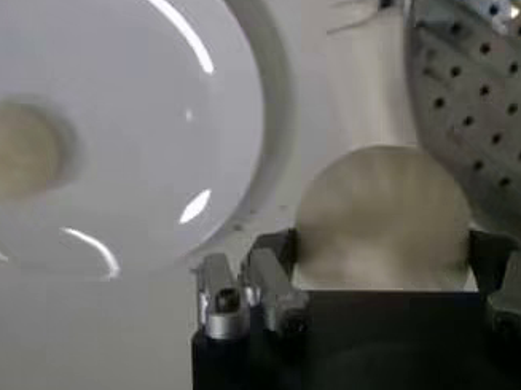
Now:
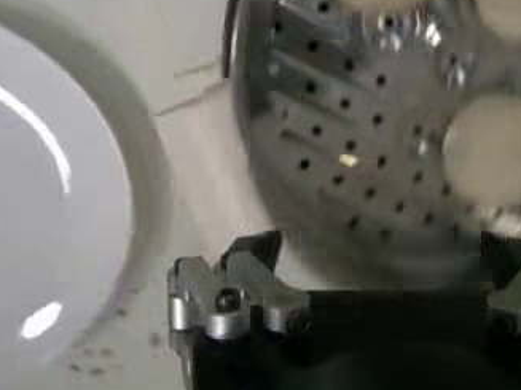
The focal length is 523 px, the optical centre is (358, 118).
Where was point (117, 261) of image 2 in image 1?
[243, 178]
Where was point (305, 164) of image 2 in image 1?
[440, 103]
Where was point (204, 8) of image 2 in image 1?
out of view
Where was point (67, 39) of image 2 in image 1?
out of view
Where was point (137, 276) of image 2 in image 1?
[257, 195]
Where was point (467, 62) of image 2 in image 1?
out of view
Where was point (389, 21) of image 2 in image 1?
out of view
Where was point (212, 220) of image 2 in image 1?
[360, 137]
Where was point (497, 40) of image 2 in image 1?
out of view
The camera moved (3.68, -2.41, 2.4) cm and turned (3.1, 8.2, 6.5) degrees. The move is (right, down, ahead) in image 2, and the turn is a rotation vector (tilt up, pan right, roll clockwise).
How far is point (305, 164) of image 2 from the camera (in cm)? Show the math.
Match in image 1: (440, 103)
Lens distortion: small
Without the rotation = (440, 103) rotated by (-3.1, -8.2, -6.5) degrees = (364, 126)
Disparity in x = 364 − 305 = 59 px
Pixels from centre = 364 − 358 = 6 px
Depth = (focal length × move right − pixels from centre × move ahead) / disparity = (523 × 3.68 − 6 × 2.4) / 59 = (1924.64 − 14.4) / 59 = 1910.24 / 59 = 32.4 cm
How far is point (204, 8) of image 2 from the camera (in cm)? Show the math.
Match in image 1: out of view, so can't triangulate
Depth ≈ 43.1 cm
